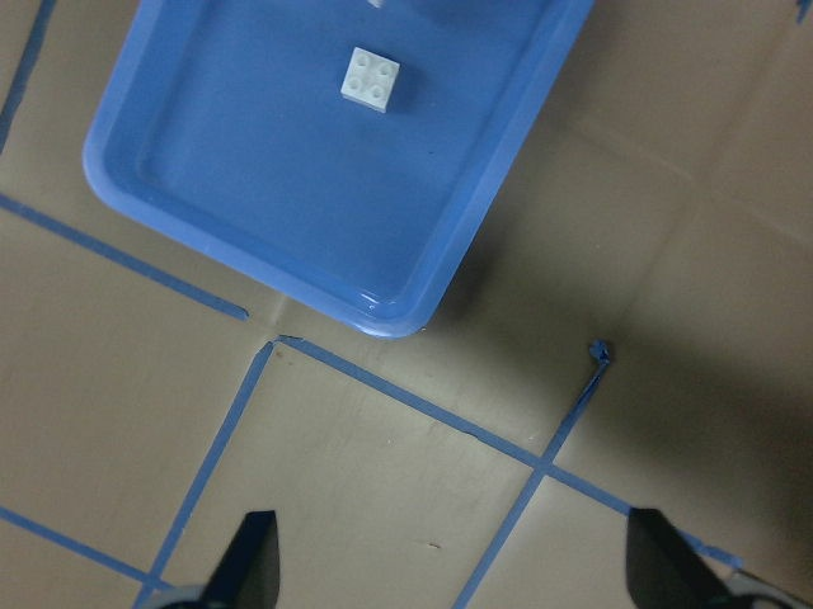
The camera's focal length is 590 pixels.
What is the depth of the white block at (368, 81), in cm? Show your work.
Real size ~ 3.4 cm
Edges: (362, 103), (377, 55)
Size in pixels = sqrt((377 - 362)**2 + (103 - 55)**2) = 50 px
Distance from the camera = focal length * real size / size in pixels = 590 * 3.4 / 50 = 40.1 cm
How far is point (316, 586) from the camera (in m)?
0.491
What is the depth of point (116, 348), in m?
0.456
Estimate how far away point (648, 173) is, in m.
0.436
